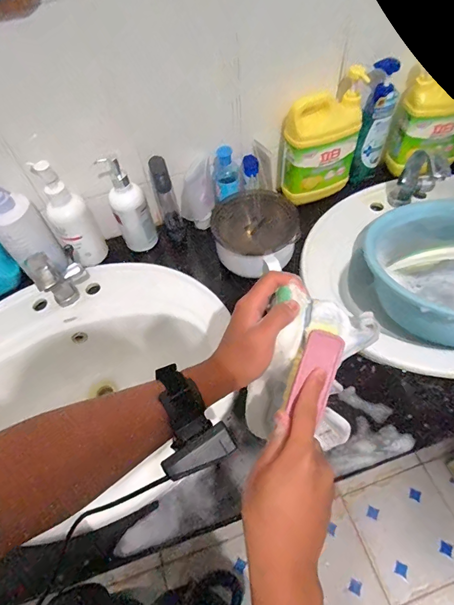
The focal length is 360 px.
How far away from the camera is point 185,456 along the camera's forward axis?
0.337 meters

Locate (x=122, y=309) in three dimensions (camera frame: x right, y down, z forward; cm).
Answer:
(-19.8, 1.4, 68.7)

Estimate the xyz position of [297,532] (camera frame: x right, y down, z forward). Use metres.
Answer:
(0.054, 0.175, 0.277)

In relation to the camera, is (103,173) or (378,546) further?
(378,546)

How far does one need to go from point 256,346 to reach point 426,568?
113.1cm

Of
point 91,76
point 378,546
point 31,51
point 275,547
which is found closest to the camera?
point 275,547

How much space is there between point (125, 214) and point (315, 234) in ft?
1.222

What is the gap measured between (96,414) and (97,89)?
0.528m

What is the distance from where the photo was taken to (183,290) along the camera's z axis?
2.229 ft

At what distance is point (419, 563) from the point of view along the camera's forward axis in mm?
1050

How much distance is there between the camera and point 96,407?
0.325 m

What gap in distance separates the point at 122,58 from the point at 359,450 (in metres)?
0.694

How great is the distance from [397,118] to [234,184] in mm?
374

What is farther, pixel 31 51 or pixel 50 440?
pixel 31 51

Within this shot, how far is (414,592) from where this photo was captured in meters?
1.017

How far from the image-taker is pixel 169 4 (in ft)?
1.722

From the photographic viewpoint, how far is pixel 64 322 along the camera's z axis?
677mm

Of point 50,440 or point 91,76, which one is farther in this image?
point 91,76

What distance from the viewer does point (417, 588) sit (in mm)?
1022

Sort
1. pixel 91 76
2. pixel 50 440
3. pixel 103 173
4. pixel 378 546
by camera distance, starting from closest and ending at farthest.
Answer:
pixel 50 440 → pixel 91 76 → pixel 103 173 → pixel 378 546

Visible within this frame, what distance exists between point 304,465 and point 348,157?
654mm

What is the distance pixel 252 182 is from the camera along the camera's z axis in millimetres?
710

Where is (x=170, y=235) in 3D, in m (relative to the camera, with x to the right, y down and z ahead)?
(-0.121, -0.145, 0.782)
